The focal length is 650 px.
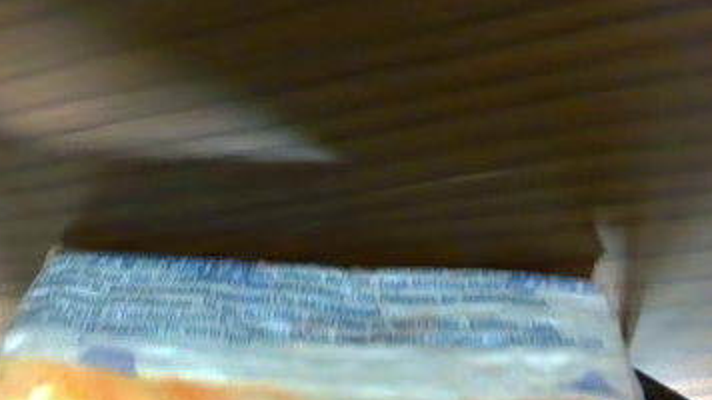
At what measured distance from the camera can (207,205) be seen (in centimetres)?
8.2

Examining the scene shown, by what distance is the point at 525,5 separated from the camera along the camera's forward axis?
67 millimetres

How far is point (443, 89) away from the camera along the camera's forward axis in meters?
0.072

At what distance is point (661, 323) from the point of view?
0.090 m

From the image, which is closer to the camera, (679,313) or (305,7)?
(305,7)

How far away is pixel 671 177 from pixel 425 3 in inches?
1.41

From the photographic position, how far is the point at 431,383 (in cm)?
7.3

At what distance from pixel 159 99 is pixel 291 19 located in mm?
19

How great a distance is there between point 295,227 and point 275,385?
2.1 cm

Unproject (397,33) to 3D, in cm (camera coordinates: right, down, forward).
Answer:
(0.4, -1.8, 6.9)

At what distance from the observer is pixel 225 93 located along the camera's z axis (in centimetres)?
7.3

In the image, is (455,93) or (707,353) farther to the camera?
(707,353)

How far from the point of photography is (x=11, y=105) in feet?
0.245

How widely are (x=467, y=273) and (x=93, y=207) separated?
50 millimetres

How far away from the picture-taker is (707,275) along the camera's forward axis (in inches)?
3.33

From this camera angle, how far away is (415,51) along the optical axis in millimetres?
70

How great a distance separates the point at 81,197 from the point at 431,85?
0.047 m

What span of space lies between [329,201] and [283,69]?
0.018 m

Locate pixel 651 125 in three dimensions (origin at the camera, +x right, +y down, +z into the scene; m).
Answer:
(0.033, -0.008, 0.074)

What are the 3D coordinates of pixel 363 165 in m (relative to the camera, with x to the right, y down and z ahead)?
(0.001, -0.004, 0.078)
